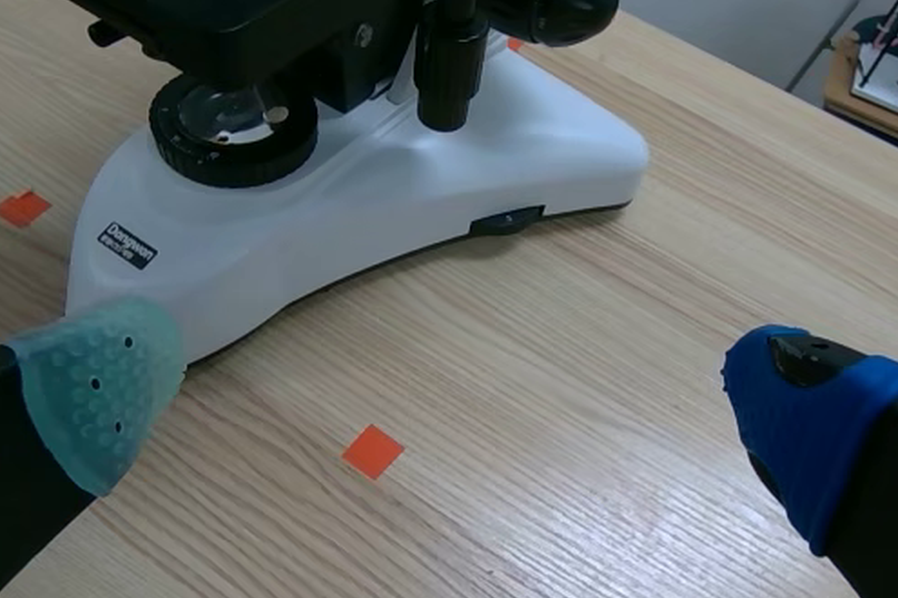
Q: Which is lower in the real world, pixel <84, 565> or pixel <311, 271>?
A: Pixel <84, 565> is lower.
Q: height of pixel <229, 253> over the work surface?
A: Its height is 0.061 m.
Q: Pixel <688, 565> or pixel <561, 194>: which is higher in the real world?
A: It's pixel <561, 194>.
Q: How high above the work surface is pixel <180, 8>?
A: It's 0.183 m up.
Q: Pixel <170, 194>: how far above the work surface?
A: It's 0.068 m up.
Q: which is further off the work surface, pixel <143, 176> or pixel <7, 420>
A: Pixel <7, 420> is higher.
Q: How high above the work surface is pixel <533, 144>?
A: Its height is 0.052 m.
